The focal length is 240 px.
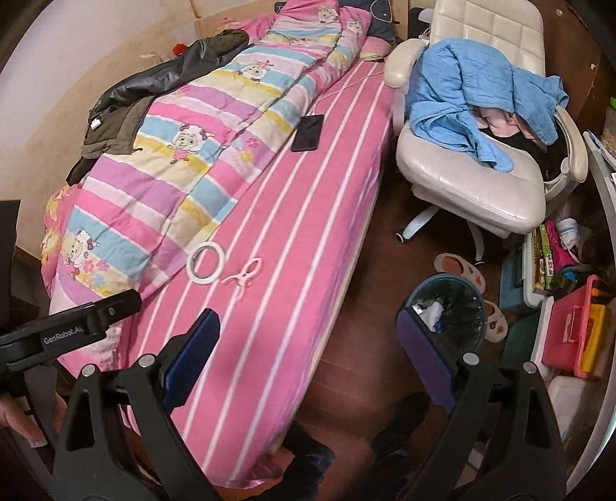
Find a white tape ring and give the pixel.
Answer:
[206, 263]

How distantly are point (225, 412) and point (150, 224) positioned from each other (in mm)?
451

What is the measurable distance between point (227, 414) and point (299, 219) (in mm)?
451

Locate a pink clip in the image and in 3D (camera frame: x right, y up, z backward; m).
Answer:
(245,278), at (-0.129, -0.066, -0.468)

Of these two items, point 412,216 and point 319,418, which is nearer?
point 319,418

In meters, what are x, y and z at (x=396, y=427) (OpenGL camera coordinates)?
(0.312, -0.642, -0.618)

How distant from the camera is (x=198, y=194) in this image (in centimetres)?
52.6

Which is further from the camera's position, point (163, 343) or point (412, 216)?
point (412, 216)

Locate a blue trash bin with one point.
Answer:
(451, 308)

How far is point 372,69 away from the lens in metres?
0.77

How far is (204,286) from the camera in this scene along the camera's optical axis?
0.49 metres

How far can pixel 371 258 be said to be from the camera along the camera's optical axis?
0.97 meters

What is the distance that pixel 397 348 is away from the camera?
2.656ft

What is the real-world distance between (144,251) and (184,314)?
0.17 m

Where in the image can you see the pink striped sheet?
[293,231]

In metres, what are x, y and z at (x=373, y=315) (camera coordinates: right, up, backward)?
(0.253, -0.268, -0.879)

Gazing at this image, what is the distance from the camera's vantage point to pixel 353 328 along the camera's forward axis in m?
0.87

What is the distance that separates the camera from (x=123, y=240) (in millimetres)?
426

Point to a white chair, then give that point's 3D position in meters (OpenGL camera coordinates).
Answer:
(474, 185), at (0.432, 0.159, -0.498)

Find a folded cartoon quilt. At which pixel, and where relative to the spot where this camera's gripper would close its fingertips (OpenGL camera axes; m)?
(173, 162), offset (-0.348, 0.252, -0.384)

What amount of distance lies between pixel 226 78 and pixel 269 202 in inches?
18.46

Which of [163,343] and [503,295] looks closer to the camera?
[163,343]

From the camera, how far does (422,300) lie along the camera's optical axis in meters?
0.69
